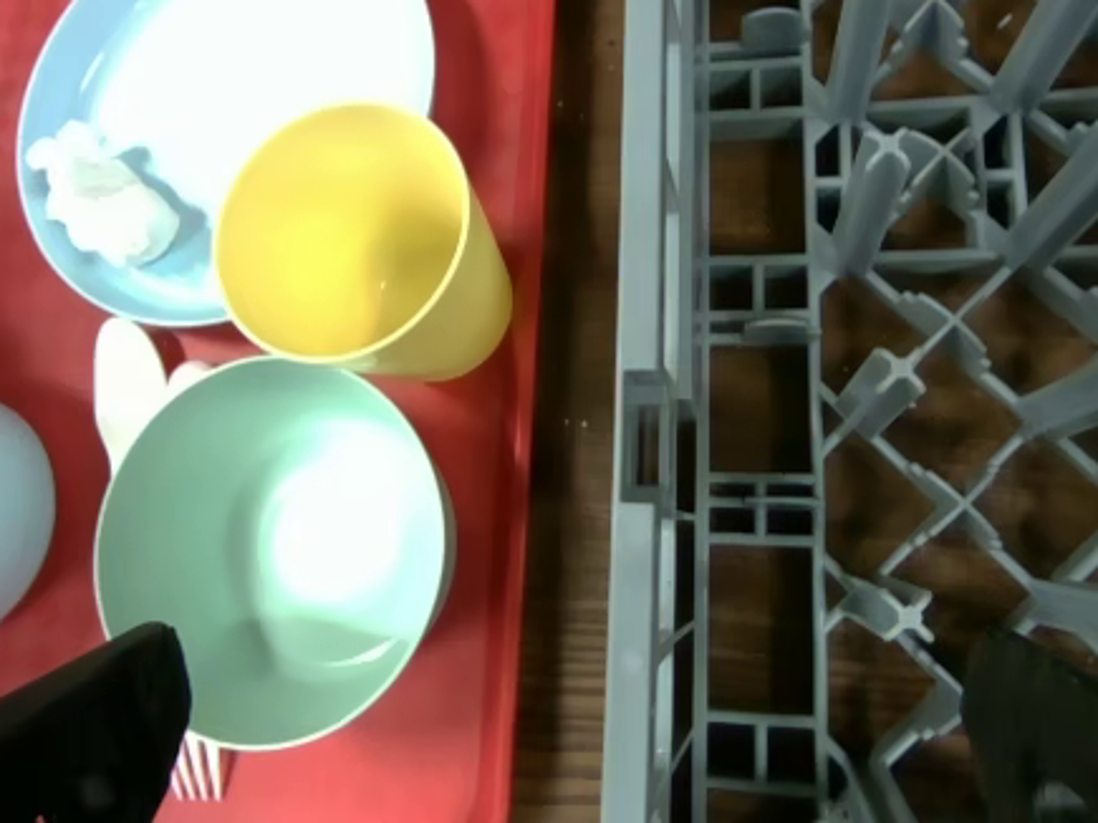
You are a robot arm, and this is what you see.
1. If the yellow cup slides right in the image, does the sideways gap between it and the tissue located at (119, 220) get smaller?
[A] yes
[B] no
[B]
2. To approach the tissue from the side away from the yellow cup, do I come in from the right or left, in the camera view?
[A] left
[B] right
[A]
